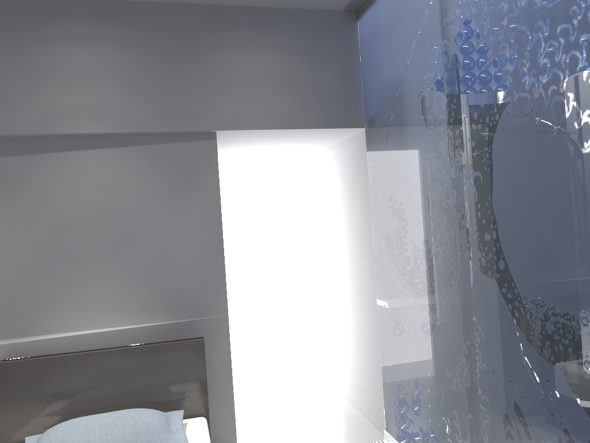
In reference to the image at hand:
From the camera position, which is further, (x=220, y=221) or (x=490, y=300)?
(x=220, y=221)

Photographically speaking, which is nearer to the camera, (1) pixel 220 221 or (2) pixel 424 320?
(2) pixel 424 320

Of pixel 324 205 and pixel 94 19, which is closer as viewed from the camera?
pixel 94 19

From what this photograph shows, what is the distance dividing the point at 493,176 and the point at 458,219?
1.00 feet

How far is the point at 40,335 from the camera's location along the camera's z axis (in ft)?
9.23

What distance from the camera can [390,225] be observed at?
9.71ft

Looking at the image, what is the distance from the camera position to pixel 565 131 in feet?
5.19

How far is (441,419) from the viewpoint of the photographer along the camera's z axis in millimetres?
2521

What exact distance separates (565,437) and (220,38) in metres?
2.62

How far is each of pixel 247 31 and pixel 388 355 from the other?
2146 millimetres

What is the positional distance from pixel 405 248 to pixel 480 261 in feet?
2.43

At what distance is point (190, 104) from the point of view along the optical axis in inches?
118

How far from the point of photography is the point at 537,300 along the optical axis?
1.76 meters

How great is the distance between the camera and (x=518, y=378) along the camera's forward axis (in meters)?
1.88

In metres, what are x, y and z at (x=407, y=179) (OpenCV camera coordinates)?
(0.60, -0.22, 2.71)

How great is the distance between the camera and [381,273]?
124 inches

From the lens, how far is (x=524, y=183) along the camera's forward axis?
1.78 metres

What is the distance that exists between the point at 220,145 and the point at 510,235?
7.26ft

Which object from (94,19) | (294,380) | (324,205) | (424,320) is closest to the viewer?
(424,320)

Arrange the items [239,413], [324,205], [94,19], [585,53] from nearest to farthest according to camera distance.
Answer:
[585,53]
[94,19]
[239,413]
[324,205]

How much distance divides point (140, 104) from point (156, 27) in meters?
0.46

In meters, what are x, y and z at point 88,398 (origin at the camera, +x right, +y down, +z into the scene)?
(-1.07, 0.92, 2.65)

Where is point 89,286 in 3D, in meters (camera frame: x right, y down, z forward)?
(-1.16, 0.36, 2.88)
